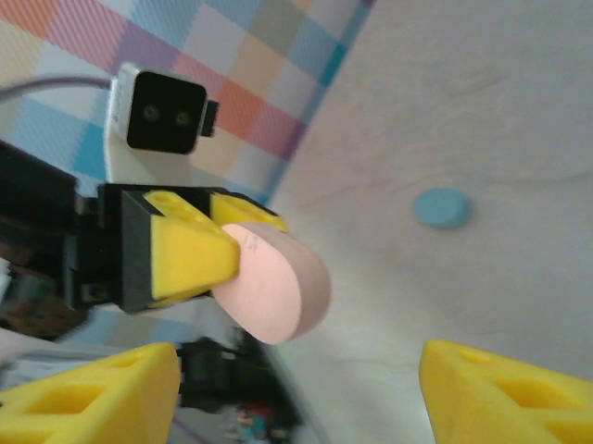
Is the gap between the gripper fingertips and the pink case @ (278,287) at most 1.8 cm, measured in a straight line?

no

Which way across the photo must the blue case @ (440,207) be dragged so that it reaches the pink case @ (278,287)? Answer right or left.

left

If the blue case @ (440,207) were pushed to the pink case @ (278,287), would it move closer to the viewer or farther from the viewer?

closer

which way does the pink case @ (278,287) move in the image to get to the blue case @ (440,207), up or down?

up

